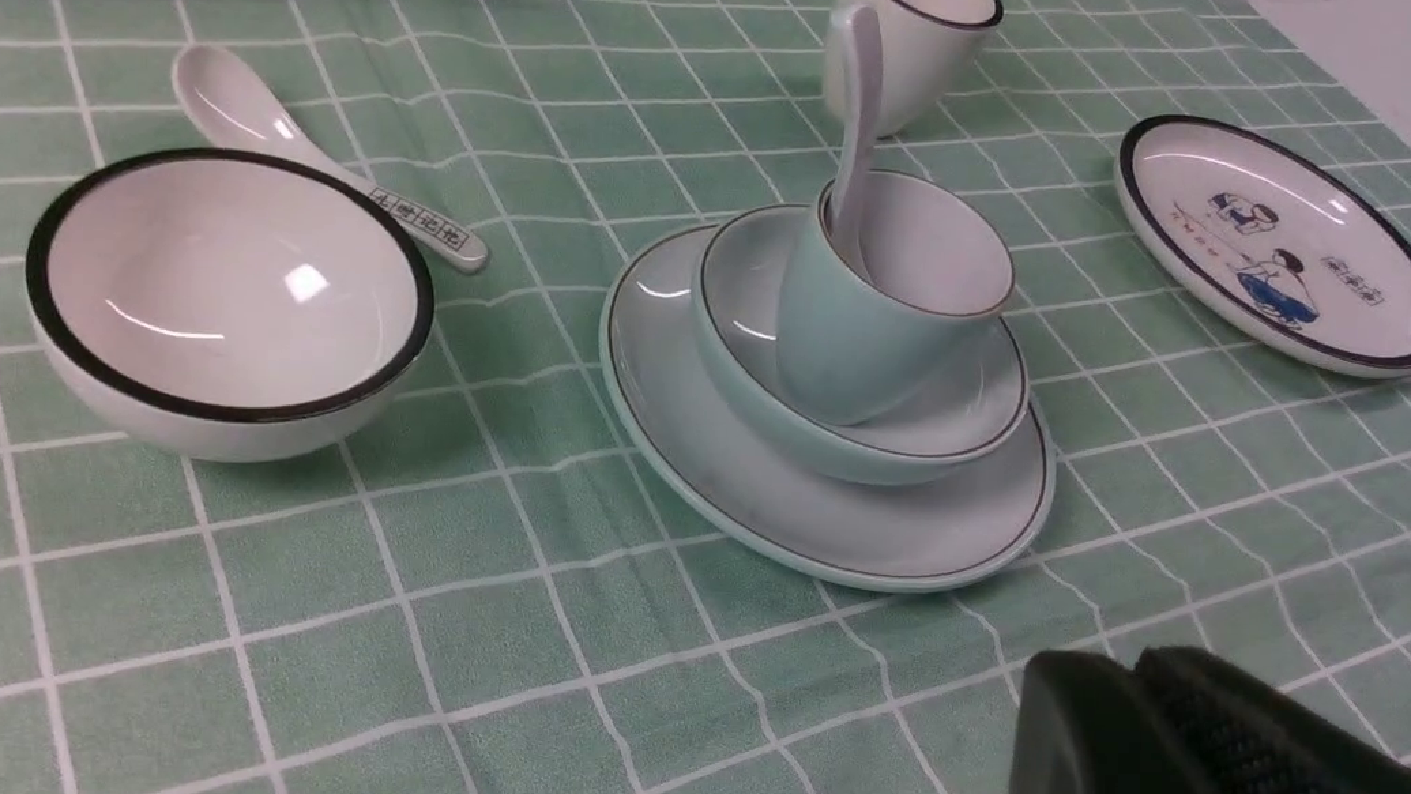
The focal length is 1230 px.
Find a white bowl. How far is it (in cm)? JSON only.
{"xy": [230, 288], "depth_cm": 39.0}
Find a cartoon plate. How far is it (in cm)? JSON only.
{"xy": [1259, 229], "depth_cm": 67.7}
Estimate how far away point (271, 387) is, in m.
0.368
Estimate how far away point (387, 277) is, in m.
0.388
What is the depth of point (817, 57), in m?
0.661
